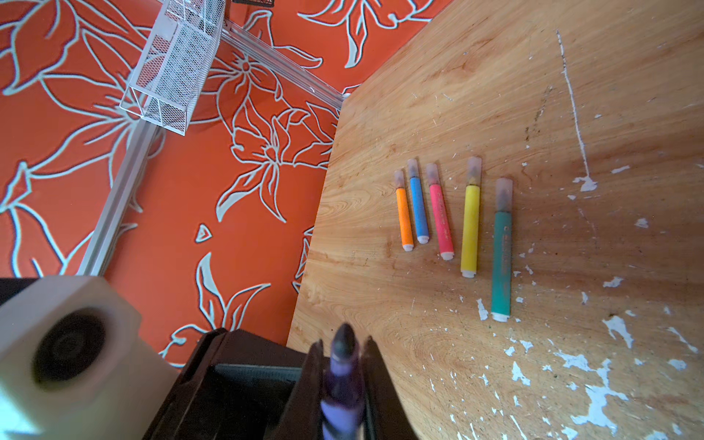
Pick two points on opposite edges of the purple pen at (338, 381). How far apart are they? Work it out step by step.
Actual size ≈ 1.1 cm
Edges: (324, 381), (363, 381)
Apparent size = 363 − 324 = 39 px
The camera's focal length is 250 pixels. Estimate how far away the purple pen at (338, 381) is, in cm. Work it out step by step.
Distance = focal length × actual size ÷ apparent size = 250 × 1.1 ÷ 39 = 7.1 cm
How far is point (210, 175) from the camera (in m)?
0.606
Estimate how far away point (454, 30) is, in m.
0.414
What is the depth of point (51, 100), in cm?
47.4
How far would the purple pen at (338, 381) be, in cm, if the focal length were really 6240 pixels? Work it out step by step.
Distance = focal length × actual size ÷ apparent size = 6240 × 1.1 ÷ 39 = 176.0 cm
